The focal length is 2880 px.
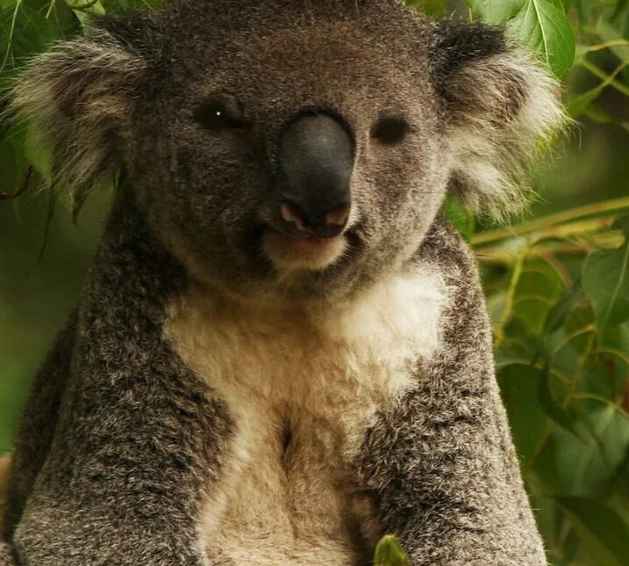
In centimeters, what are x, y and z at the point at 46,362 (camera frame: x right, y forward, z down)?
(-59, 637, 18)

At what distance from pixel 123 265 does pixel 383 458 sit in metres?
0.61

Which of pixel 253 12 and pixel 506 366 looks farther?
pixel 506 366

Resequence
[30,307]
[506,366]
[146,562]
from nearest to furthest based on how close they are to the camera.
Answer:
1. [146,562]
2. [506,366]
3. [30,307]

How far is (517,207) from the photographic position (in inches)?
242

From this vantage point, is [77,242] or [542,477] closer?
[542,477]

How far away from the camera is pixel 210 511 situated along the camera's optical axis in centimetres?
545

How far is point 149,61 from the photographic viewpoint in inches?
219

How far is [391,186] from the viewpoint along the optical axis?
522cm

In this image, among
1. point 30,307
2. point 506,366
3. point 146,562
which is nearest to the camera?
point 146,562

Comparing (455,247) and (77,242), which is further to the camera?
(77,242)

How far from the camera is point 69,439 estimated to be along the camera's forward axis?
212 inches

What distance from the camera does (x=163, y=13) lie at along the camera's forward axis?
5685mm

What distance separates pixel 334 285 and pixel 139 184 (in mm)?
518

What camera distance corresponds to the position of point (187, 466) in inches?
208

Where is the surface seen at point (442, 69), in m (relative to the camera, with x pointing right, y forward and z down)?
(0.25, 5.67, -0.42)

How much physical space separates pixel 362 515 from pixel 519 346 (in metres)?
2.49

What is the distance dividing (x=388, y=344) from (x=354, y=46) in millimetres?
574

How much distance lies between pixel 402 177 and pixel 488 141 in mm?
642

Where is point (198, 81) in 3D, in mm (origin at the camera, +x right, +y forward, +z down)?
(-214, 5311, -371)

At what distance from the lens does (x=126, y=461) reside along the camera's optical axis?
5.20m

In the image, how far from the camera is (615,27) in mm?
7480

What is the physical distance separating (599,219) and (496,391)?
404 cm
